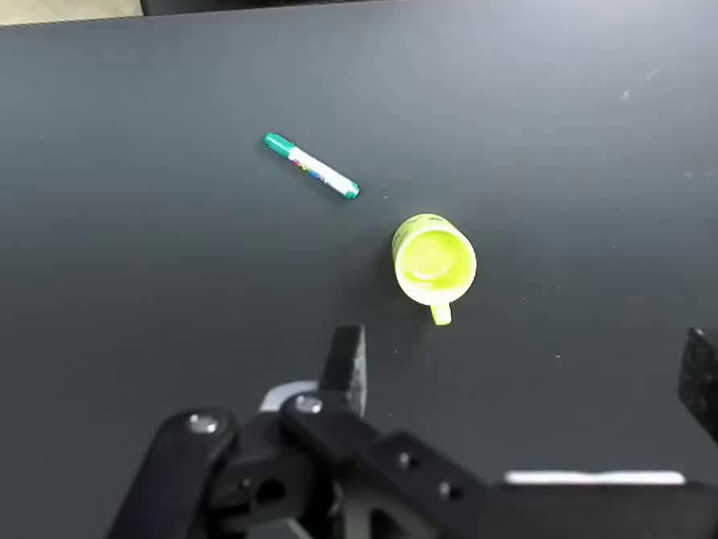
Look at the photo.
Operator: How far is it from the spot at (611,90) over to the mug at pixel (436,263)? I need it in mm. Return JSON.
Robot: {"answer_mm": 287}
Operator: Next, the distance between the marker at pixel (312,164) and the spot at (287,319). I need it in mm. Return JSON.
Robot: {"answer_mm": 192}
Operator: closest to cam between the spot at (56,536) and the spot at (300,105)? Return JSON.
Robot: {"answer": "spot at (300,105)"}
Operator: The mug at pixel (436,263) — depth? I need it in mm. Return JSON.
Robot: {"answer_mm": 708}
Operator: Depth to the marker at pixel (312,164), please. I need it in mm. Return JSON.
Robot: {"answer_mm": 675}
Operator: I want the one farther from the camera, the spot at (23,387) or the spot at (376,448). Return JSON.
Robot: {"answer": "spot at (23,387)"}
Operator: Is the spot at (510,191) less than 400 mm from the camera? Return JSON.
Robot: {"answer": false}
